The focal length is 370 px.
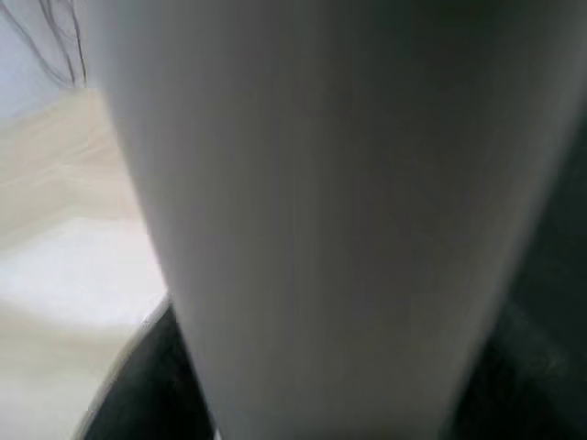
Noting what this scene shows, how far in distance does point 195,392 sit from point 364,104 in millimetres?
56

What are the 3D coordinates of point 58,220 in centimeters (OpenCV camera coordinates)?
(-17.7, 0.3, 27.9)

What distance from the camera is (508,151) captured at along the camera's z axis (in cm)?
6.2

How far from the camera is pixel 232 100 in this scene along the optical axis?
0.145ft

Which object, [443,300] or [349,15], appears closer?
[349,15]

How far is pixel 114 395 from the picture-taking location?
5.7 cm

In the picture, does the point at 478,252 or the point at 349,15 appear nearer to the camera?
the point at 349,15

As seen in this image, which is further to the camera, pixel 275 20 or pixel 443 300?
pixel 443 300

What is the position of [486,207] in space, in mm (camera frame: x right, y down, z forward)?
(34, -1, 66)

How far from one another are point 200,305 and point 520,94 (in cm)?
6.0

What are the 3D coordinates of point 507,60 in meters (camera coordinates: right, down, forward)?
(0.029, -0.021, 0.050)

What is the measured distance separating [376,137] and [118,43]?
0.041m

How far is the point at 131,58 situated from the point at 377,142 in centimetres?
3.6

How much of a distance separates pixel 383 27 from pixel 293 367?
50 millimetres

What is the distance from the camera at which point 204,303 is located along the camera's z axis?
6.2 cm

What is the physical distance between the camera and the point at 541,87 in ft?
0.200

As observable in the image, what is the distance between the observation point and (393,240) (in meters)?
0.051

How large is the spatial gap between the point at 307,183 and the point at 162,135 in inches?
0.87

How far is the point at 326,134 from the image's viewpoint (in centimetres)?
4.3

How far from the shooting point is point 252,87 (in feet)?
0.139

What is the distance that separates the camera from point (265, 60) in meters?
0.041
